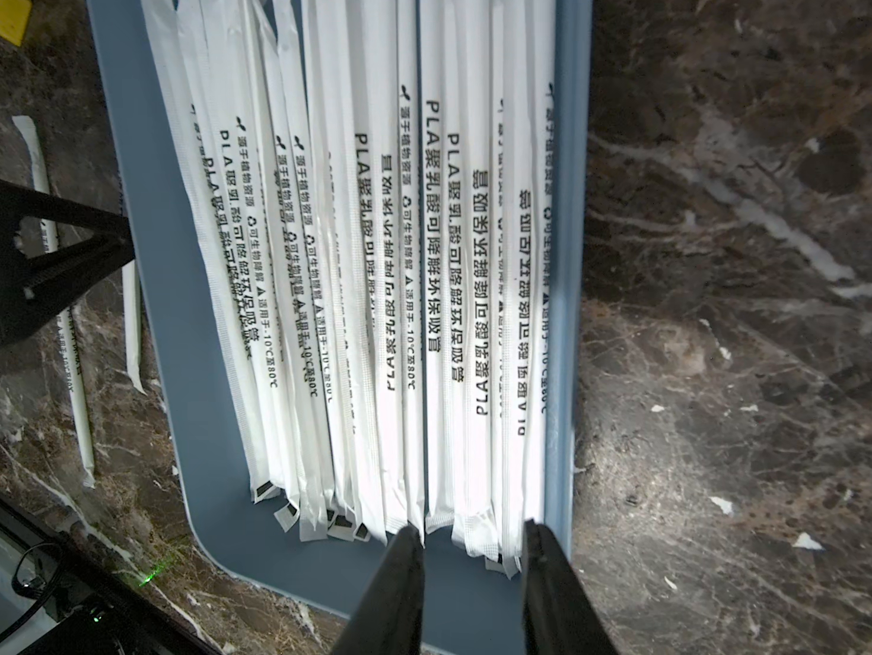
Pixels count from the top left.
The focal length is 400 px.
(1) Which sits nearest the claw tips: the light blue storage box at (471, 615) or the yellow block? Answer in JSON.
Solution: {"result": "light blue storage box"}
